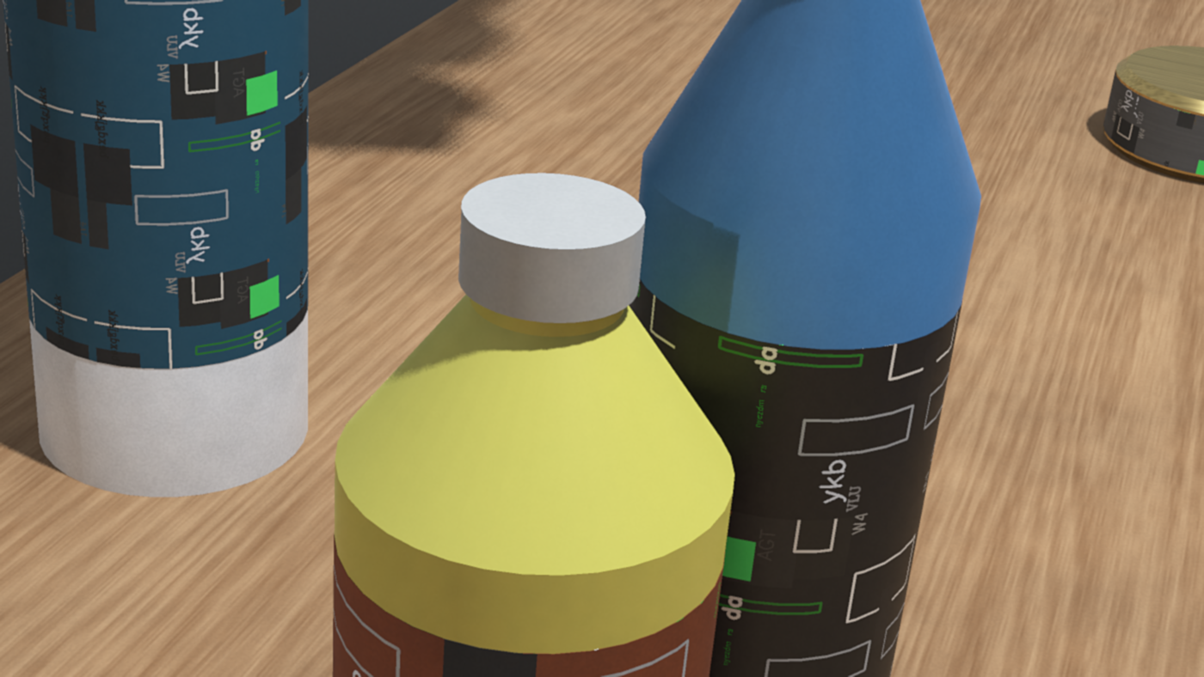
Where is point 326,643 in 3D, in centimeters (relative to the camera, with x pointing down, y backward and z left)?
(7.4, -43.8, 6.7)

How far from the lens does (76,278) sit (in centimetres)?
46.1

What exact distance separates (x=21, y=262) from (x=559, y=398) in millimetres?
1971

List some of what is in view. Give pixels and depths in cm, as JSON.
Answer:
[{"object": "bottle", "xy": [532, 467], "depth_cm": 28.6}]

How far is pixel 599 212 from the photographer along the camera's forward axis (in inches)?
11.53

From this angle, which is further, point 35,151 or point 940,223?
point 35,151

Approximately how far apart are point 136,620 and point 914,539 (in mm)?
194

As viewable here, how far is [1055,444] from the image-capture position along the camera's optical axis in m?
0.551

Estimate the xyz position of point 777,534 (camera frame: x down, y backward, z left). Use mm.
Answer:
(38, -347, -34)

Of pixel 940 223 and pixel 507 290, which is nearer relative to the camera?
pixel 507 290

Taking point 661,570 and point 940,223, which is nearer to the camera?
point 661,570

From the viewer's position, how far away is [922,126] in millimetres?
323

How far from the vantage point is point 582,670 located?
29.5cm

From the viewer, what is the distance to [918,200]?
0.322 meters

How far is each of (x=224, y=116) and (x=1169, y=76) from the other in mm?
465

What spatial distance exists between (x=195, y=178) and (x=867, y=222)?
19.7 centimetres

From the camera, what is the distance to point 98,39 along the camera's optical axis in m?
0.428

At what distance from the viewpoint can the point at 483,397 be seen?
0.289 metres
